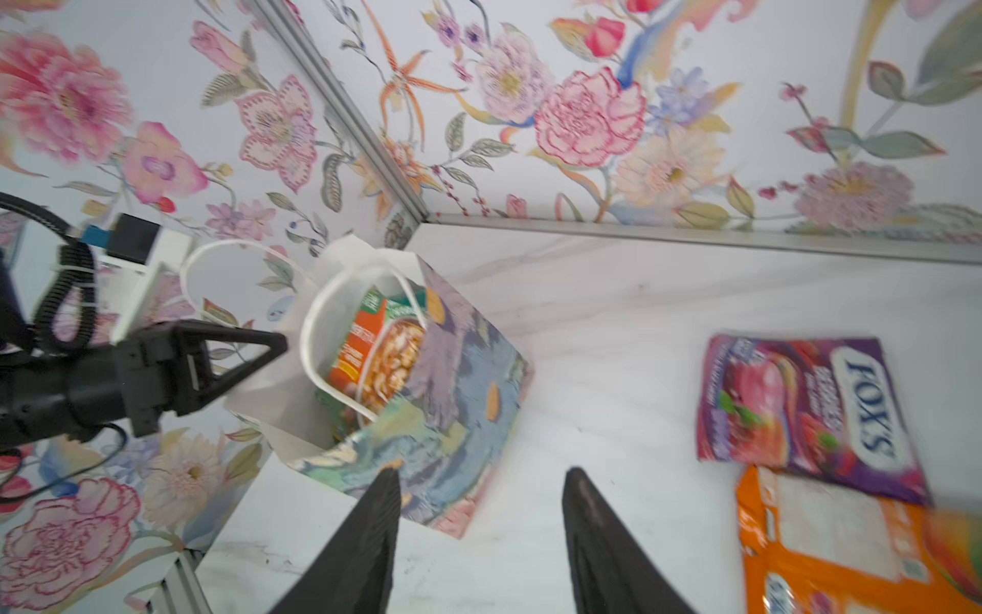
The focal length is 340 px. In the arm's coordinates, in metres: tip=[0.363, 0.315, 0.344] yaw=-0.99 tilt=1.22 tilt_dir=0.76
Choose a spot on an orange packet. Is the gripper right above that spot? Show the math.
Orange packet: at (829, 548)
Spot straight below the gripper: (627, 569)
Error right in the picture ≈ 0.151 m
Error up in the picture ≈ 0.005 m
Picture right, in the arm's axes = (cos(yaw), sin(yaw)) = (cos(-0.99), sin(-0.99)) = (0.549, -0.836)
Picture up, in the arm's axes = (-sin(yaw), cos(yaw)) = (0.836, 0.549)
Move = error right × picture right + error up × picture up = 0.151 × (0.549, -0.836) + 0.005 × (0.836, 0.549) = (0.087, -0.123) m
Target = tip + move = (0.363, 0.315) + (0.087, -0.123) = (0.450, 0.192) m
Distance to move = √(0.087² + (-0.123)²) = 0.151 m
Lined up (within 0.02 m)? 0.151 ≥ 0.02, so no
